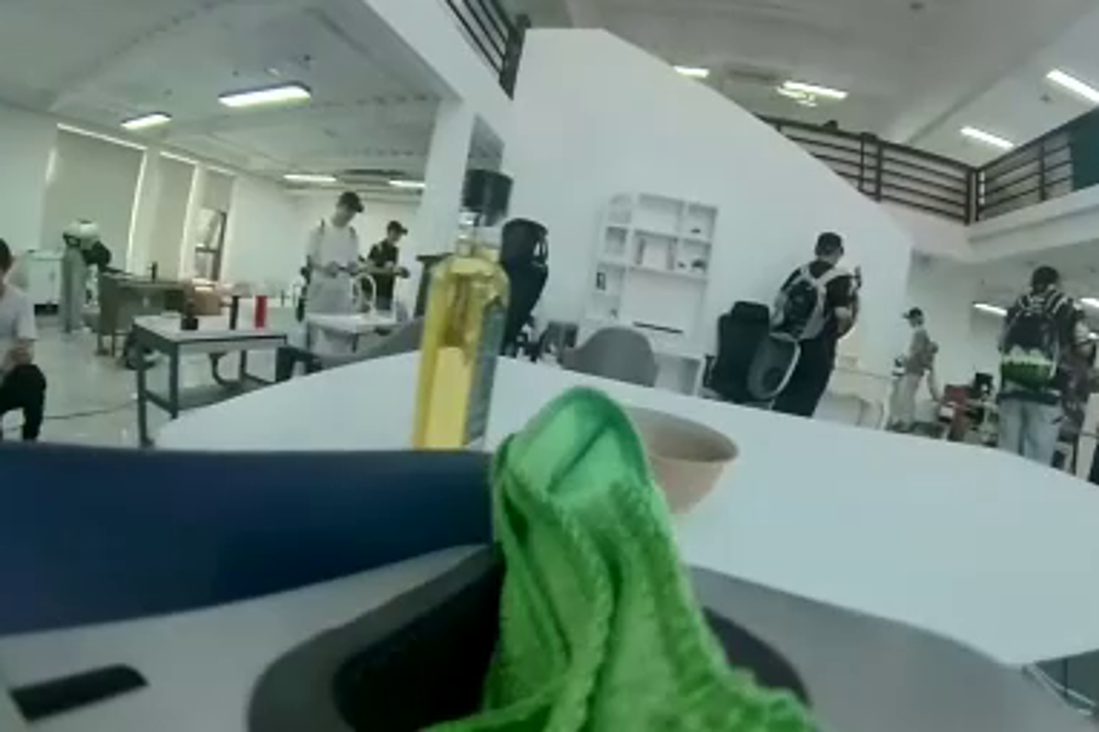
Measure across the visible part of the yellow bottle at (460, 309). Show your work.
Physical span ≈ 5.0 cm
Edges: (426, 306), (503, 313)
Span in pixels = √((503 - 426)² + (313 - 306)²) = 77 px
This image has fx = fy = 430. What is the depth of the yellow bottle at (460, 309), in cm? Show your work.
Depth = focal length · physical span / span in pixels = 430 · 5.0 / 77 = 27.9 cm
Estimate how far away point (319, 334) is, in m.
2.761
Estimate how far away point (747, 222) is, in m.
3.368
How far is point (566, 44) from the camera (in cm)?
370.8
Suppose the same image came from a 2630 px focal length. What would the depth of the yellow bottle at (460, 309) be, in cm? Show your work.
Depth = focal length · physical span / span in pixels = 2630 · 5.0 / 77 = 170.8 cm
